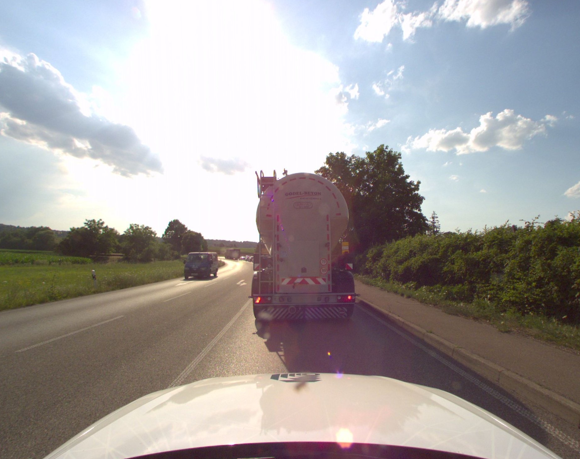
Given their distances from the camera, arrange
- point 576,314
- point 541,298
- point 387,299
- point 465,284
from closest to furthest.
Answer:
point 576,314 < point 541,298 < point 465,284 < point 387,299

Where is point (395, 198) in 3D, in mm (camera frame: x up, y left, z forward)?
(2617, -9057, 26440)

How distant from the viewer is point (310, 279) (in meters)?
7.09

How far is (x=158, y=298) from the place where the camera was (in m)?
12.0

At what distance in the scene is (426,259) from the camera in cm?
1112

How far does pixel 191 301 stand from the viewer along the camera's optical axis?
35.8 ft

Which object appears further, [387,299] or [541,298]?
[387,299]

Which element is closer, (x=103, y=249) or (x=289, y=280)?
(x=289, y=280)

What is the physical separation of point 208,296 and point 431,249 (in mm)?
9247

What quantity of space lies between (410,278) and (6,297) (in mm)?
14928

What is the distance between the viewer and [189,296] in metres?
12.3

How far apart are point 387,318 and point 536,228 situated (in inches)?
176

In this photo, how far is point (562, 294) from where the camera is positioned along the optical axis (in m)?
6.01

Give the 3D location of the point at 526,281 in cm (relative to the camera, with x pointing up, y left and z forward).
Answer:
(-117, -529, 668)

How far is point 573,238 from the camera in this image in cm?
659

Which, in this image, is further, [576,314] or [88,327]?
[88,327]

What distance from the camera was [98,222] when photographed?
7394 cm

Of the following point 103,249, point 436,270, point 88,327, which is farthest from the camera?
point 103,249

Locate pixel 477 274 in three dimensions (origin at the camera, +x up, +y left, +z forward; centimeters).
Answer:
(-127, -537, 856)

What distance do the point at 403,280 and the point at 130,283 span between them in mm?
14788

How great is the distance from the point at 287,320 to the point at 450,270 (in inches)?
240

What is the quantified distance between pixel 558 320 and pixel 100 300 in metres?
13.6

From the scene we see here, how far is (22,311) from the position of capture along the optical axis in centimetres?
894
